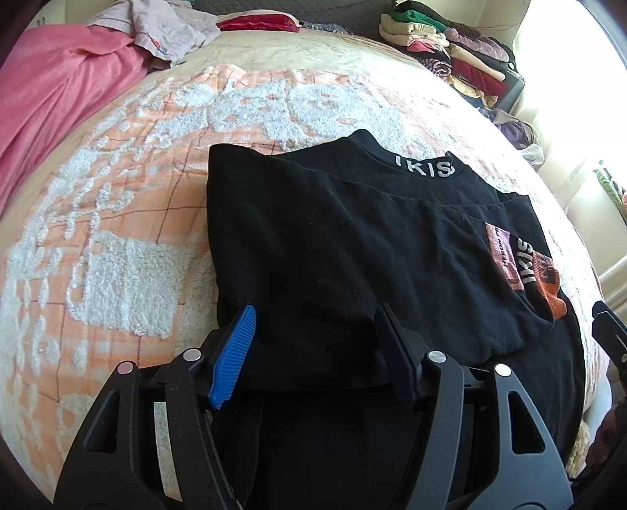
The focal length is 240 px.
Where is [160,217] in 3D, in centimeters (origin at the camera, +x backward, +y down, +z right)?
(-15.5, -2.5, -11.4)

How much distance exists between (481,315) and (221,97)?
394 millimetres

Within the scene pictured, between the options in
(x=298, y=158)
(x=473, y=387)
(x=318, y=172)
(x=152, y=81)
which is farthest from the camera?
(x=152, y=81)

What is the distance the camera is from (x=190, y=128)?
232 millimetres

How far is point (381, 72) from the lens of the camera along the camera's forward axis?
0.53 metres

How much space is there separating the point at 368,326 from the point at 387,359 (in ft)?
0.08

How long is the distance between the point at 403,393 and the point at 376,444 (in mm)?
58

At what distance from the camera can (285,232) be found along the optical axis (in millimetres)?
138

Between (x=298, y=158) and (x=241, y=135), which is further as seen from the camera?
(x=241, y=135)

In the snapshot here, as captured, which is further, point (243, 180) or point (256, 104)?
point (256, 104)

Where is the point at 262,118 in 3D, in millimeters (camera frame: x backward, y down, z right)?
(-254, -157, -61)

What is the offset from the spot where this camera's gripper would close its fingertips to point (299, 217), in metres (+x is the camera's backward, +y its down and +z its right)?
(-0.012, -0.054, -0.007)

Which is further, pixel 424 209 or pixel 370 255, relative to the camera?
pixel 424 209

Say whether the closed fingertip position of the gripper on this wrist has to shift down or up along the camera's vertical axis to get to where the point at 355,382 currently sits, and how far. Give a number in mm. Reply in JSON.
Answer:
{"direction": "down", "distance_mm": 29}

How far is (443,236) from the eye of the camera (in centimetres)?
16.8

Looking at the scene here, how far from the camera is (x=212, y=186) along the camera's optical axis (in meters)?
0.14

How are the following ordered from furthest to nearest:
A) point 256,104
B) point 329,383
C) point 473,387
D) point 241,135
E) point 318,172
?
1. point 256,104
2. point 241,135
3. point 318,172
4. point 329,383
5. point 473,387

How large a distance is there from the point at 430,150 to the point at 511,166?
0.28 metres

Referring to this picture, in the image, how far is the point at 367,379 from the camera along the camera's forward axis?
0.340 feet

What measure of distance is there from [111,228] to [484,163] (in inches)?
19.83

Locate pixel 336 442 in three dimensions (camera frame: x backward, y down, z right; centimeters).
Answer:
(-9.3, 9.7, 1.2)

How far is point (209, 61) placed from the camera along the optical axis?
0.42m

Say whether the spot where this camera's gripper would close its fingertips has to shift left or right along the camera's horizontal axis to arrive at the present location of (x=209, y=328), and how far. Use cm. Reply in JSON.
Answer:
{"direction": "left", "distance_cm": 5.9}

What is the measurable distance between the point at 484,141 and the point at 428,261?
0.45 metres

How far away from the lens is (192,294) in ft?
0.43

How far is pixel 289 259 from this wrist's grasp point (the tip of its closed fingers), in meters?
0.03

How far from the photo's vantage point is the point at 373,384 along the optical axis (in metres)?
0.10
